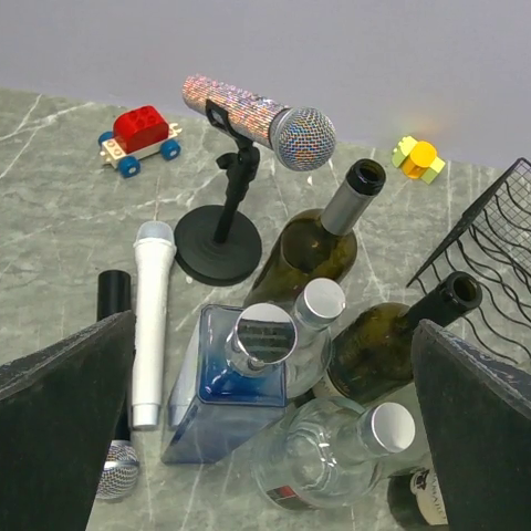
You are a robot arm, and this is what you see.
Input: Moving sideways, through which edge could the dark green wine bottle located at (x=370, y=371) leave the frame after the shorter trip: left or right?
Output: right
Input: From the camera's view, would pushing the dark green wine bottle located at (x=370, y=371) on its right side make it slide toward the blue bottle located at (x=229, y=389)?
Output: yes
